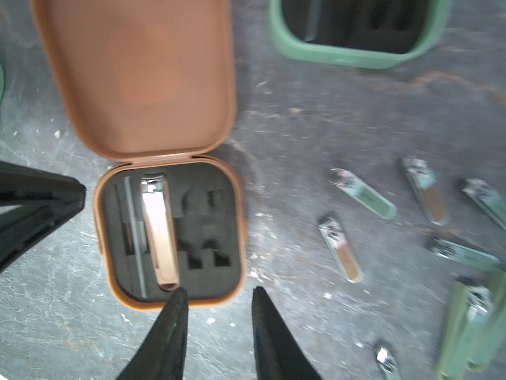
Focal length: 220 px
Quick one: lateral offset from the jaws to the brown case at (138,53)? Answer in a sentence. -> Measured left/right from the fingertips, the brown case at (138,53) sits 0.060 m left.
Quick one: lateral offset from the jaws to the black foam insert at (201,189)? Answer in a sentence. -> Measured left/right from the fingertips, the black foam insert at (201,189) sits 0.017 m left.
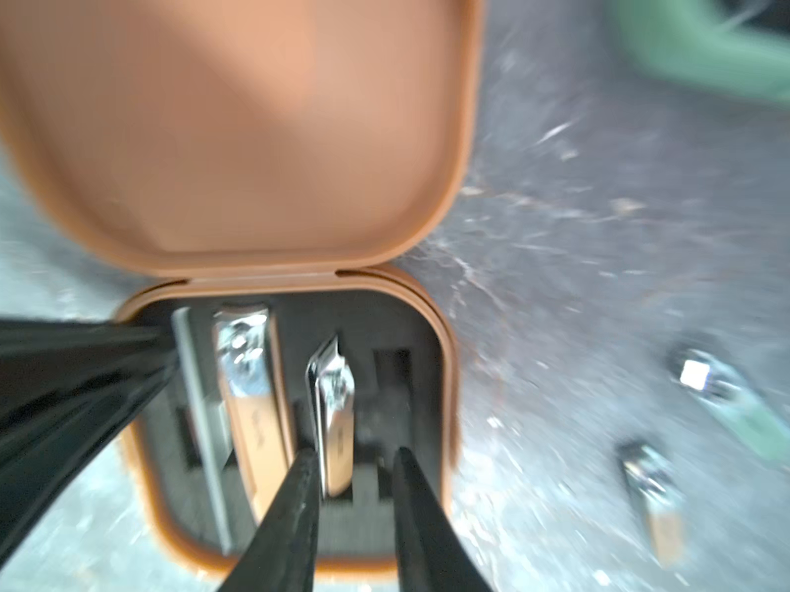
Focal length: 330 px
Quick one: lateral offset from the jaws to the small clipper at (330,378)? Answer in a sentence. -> Measured left/right from the fingertips, the small clipper at (330,378) sits 0.010 m left.
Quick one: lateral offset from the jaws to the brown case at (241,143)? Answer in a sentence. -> Measured left/right from the fingertips, the brown case at (241,143) sits 0.035 m left.
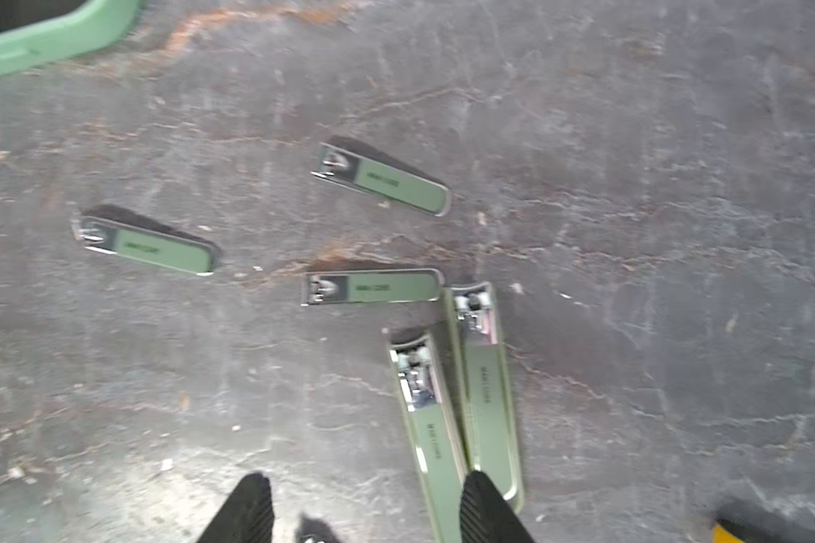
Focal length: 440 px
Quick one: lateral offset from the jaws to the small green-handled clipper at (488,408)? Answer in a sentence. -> Measured left/right from the fingertips, the small green-handled clipper at (488,408) sits 0.047 m right.
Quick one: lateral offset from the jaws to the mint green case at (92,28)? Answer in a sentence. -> Measured left/right from the fingertips, the mint green case at (92,28) sits 0.117 m left.
